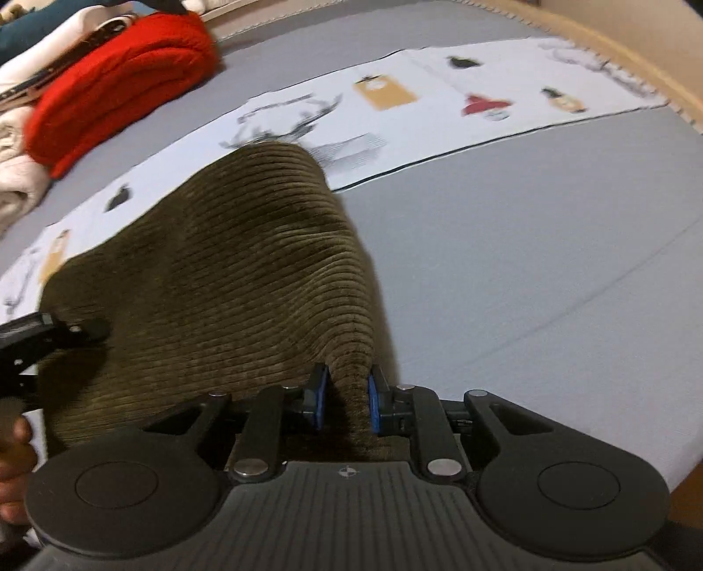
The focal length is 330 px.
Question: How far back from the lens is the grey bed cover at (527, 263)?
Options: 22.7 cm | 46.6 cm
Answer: 22.7 cm

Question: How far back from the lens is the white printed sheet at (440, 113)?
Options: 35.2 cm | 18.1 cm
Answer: 35.2 cm

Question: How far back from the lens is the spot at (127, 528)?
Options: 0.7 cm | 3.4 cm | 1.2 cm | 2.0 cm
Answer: 3.4 cm

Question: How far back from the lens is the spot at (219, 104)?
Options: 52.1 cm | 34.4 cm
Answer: 52.1 cm

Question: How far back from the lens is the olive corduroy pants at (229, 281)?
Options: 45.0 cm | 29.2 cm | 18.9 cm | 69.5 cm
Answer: 18.9 cm

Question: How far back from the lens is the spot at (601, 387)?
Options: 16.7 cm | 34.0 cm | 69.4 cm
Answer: 16.7 cm

